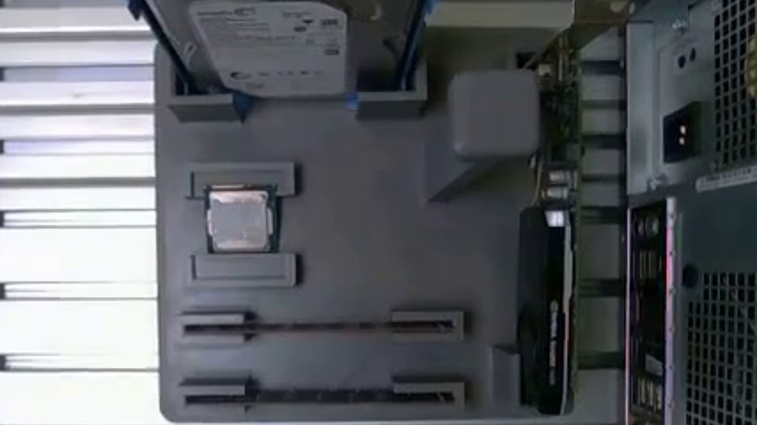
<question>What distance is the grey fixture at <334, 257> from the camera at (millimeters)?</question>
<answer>370 mm</answer>
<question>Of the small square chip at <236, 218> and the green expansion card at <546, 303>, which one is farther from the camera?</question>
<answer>the small square chip</answer>
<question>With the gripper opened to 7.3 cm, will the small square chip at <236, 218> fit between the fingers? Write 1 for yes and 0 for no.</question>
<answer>1</answer>
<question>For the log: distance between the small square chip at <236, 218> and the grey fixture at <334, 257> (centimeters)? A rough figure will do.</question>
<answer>5 cm</answer>
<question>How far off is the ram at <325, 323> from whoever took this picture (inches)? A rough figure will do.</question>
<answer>15 in</answer>
